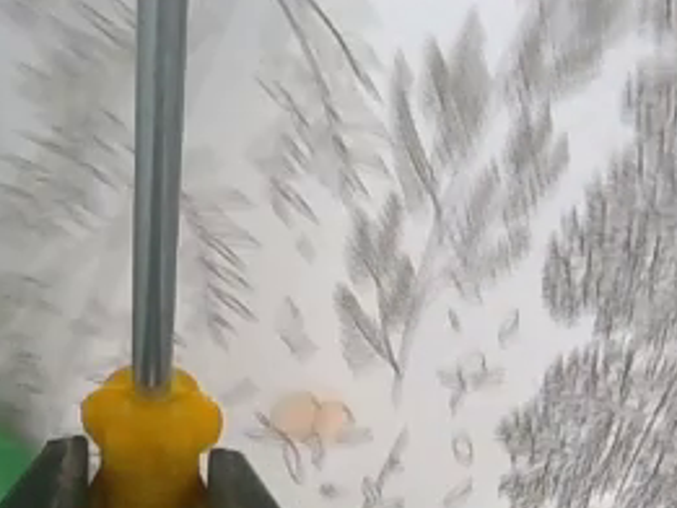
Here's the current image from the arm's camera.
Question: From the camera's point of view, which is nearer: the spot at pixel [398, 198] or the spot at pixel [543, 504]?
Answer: the spot at pixel [398, 198]

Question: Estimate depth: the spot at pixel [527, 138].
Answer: 7.7 inches

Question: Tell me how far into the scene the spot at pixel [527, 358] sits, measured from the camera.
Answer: 8.5 inches

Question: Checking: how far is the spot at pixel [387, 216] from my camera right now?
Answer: 7.7 inches

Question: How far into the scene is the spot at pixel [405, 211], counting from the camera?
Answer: 7.8 inches

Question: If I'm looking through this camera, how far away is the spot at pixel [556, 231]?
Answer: 8.1 inches

